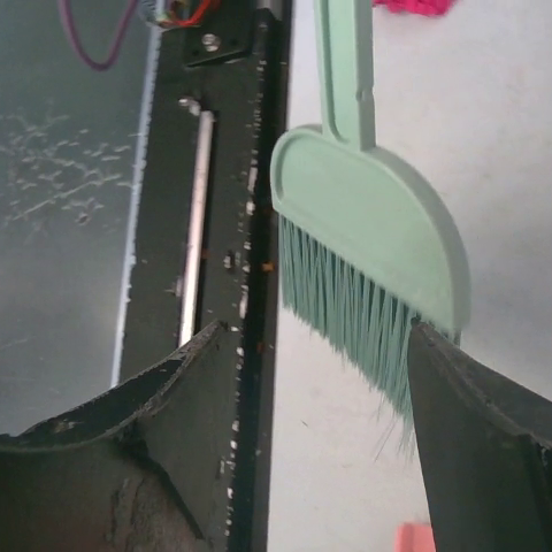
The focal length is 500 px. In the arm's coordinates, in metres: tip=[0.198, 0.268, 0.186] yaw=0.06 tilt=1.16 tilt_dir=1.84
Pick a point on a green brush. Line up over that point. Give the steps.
Green brush: pixel (373, 253)
Going straight down, the gripper lands at: (442, 359)
Gap right in the image ~ -0.001 m
Gap up in the image ~ 0.037 m
Image right, in the arm's axes = (cos(yaw), sin(yaw)) = (cos(0.06), sin(0.06)) = (0.998, 0.060)
Image up, in the arm's axes = (-sin(yaw), cos(yaw)) = (-0.060, 0.998)
Move = gap right * image right + gap up * image up = -0.001 * (0.998, 0.060) + 0.037 * (-0.060, 0.998) = (-0.003, 0.037) m
Goal = tip + move = (0.198, 0.268) + (-0.003, 0.037) = (0.195, 0.305) m
Distance to move = sqrt((-0.003)**2 + 0.037**2) = 0.037 m
Lined up before the move (within 0.02 m)? 0.037 >= 0.02, so no
